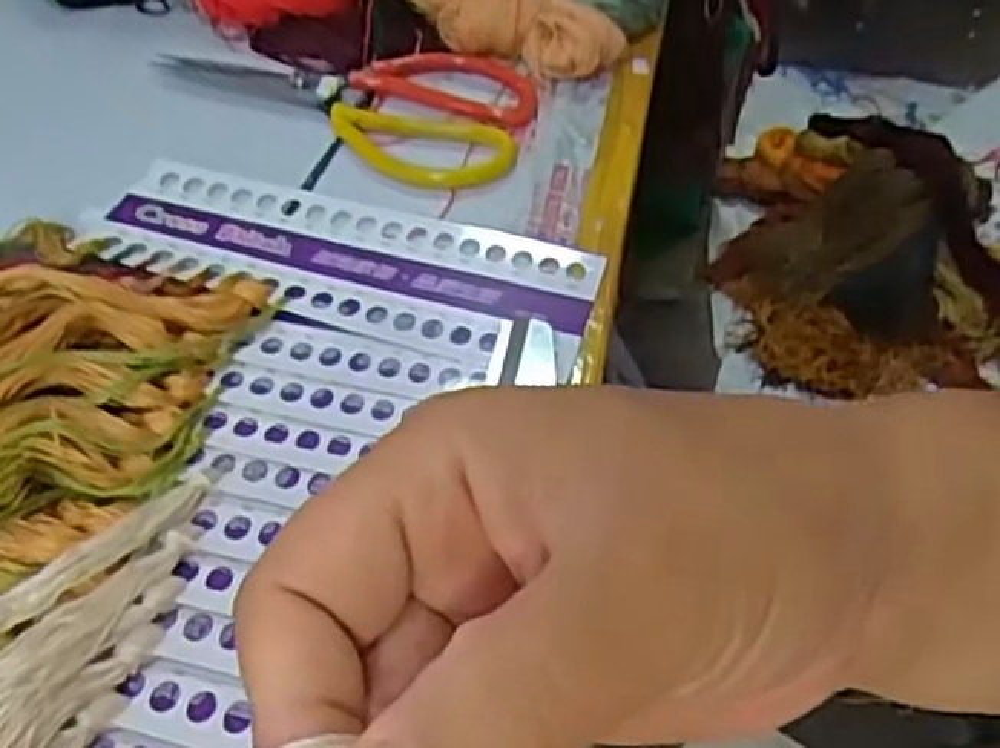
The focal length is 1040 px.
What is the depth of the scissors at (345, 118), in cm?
58.7
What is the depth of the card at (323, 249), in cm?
50.2
